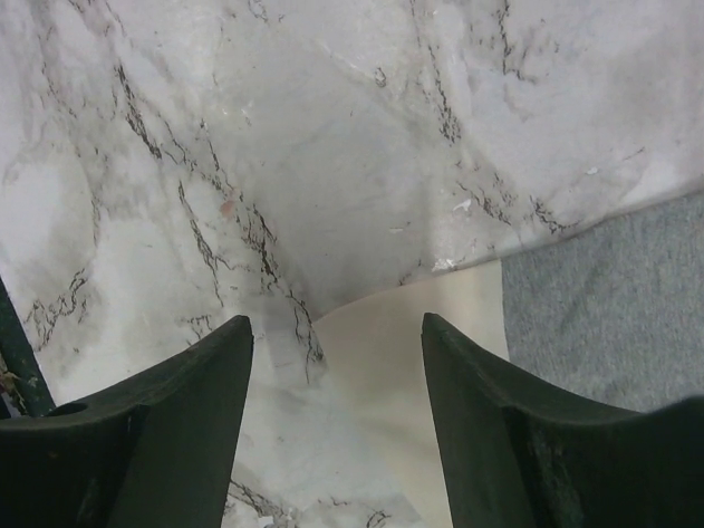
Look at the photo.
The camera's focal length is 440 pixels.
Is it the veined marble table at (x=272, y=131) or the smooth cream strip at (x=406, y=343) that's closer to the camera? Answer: The veined marble table
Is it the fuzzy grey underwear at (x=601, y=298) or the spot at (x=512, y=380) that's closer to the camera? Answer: The spot at (x=512, y=380)
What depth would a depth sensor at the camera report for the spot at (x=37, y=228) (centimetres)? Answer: 15.7 centimetres
